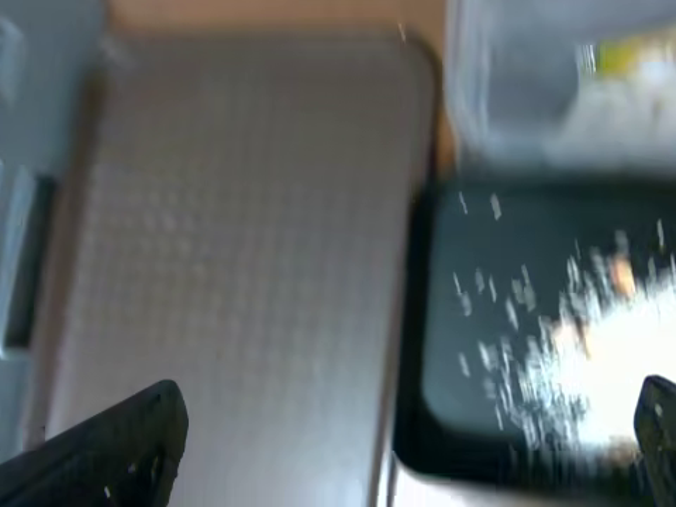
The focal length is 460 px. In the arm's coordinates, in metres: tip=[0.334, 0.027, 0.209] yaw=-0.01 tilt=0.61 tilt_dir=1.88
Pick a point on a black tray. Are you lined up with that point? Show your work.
Black tray: at (518, 352)
Spot straight below the gripper: (472, 349)
Gap right in the picture ≈ 0.030 m
Gap up in the picture ≈ -0.002 m
Picture right, in the arm's axes = (cos(yaw), sin(yaw)) = (cos(-0.01), sin(-0.01)) = (1.000, -0.010)
Picture up, in the arm's axes = (-sin(yaw), cos(yaw)) = (0.010, 1.000)
Move = gap right × picture right + gap up × picture up = 0.030 × (1.000, -0.010) + (-0.002) × (0.010, 1.000) = (0.030, -0.002) m
Target = tip + move = (0.334, 0.027) + (0.030, -0.002) = (0.364, 0.025) m
Distance to move = √(0.030² + (-0.002)²) = 0.030 m
Lined up (within 0.02 m)? 0.030 ≥ 0.02, so no
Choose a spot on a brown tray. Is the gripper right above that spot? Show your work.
Brown tray: at (237, 240)
Spot straight below the gripper: (472, 349)
Gap right in the picture ≈ -0.175 m
Gap up in the picture ≈ 0.077 m
Picture right, in the arm's axes = (cos(yaw), sin(yaw)) = (cos(-0.01), sin(-0.01)) = (1.000, -0.010)
Picture up, in the arm's axes = (-sin(yaw), cos(yaw)) = (0.010, 1.000)
Move = gap right × picture right + gap up × picture up = -0.175 × (1.000, -0.010) + 0.077 × (0.010, 1.000) = (-0.174, 0.079) m
Target = tip + move = (0.334, 0.027) + (-0.174, 0.079) = (0.160, 0.106) m
Distance to move = √((-0.174)² + 0.079²) = 0.191 m
Lined up (within 0.02 m)? 0.191 ≥ 0.02, so no
